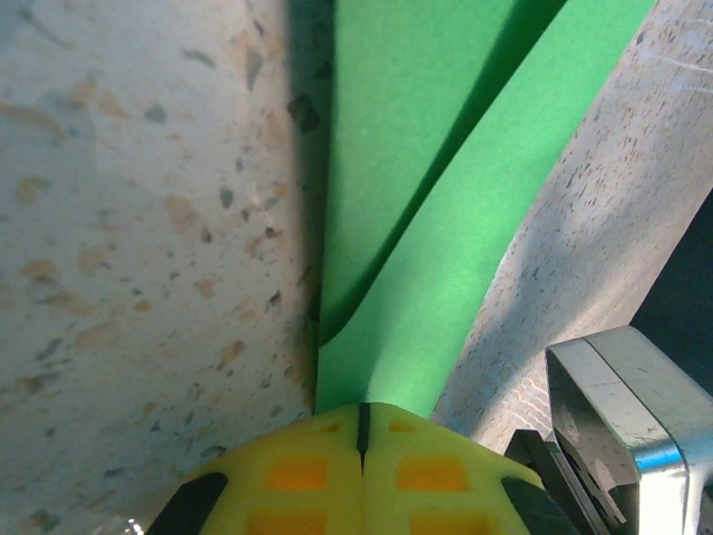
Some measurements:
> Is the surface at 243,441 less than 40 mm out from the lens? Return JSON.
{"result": false}
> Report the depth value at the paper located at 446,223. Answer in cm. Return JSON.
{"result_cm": 7.7}
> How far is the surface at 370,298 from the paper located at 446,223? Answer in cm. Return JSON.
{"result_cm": 1.9}
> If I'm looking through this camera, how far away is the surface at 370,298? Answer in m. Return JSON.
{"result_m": 0.073}
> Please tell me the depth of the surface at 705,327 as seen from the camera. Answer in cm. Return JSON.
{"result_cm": 49.9}
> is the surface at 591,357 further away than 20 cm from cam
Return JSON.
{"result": false}
